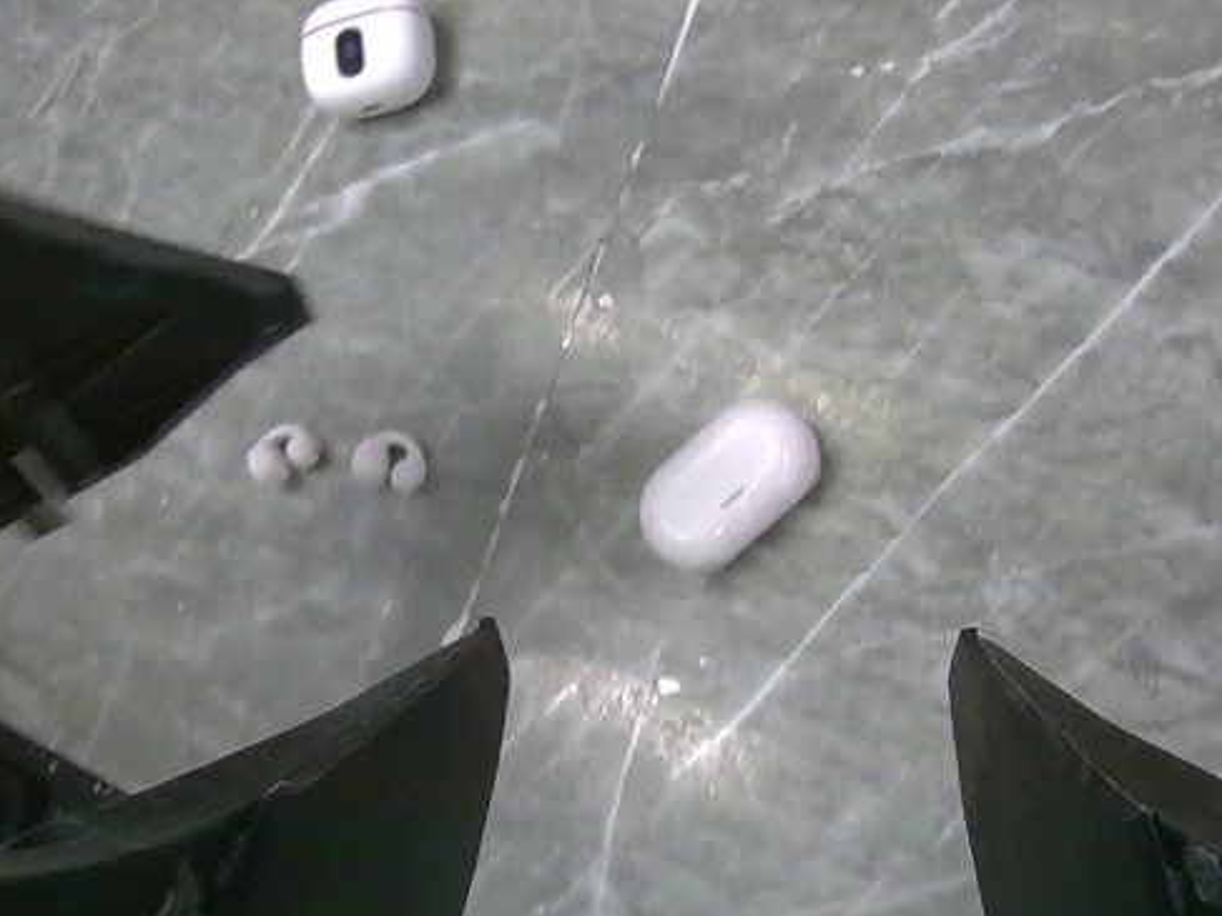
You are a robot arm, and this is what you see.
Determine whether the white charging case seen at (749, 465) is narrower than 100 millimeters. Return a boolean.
True
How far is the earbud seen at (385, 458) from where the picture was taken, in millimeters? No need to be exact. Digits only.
376
